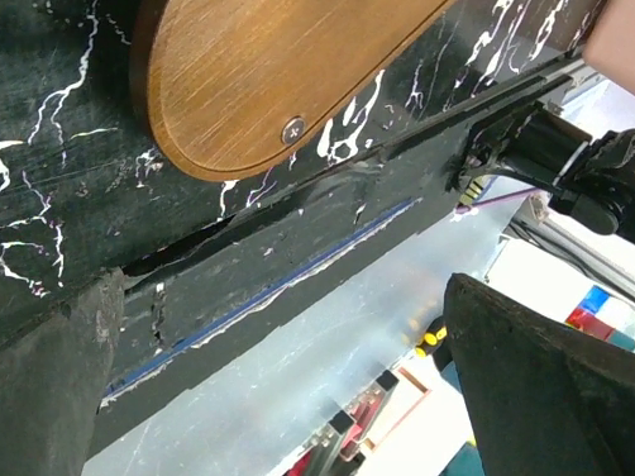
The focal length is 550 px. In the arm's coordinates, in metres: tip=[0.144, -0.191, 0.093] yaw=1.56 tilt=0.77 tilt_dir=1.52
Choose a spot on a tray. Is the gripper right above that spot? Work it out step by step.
Tray: pixel (333, 31)
Where the gripper would land: (120, 133)
Gap right in the picture: about 0.074 m
Gap up in the picture: about 0.019 m
Picture right, in the arm's axes = (cos(yaw), sin(yaw)) = (cos(1.56), sin(1.56)) = (0.011, 1.000)
Picture up, in the arm's axes = (-sin(yaw), cos(yaw)) = (-1.000, 0.011)
Move = gap right * picture right + gap up * picture up = 0.074 * (0.011, 1.000) + 0.019 * (-1.000, 0.011) = (-0.018, 0.074) m
Target = tip + move = (0.144, -0.191) + (-0.018, 0.074) = (0.126, -0.117) m
Length of the move = sqrt((-0.018)^2 + 0.074^2) = 0.076 m
Lined up (within 0.02 m)? 0.076 >= 0.02, so no
